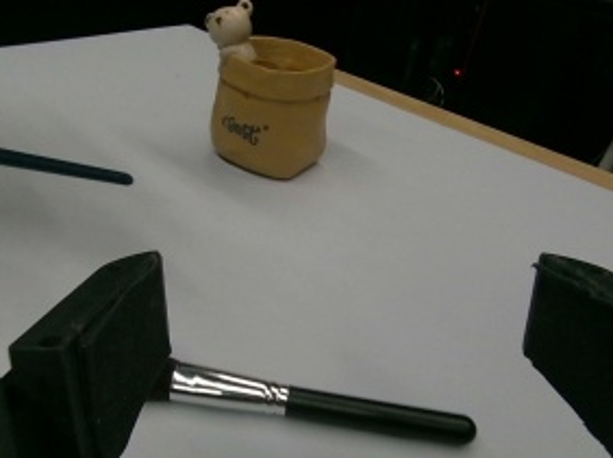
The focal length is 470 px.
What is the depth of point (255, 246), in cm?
27.4
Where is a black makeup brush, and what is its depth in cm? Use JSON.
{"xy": [324, 404], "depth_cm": 18.1}
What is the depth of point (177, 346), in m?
0.210
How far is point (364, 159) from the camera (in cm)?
37.6
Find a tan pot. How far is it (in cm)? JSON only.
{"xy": [272, 103], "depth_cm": 30.0}
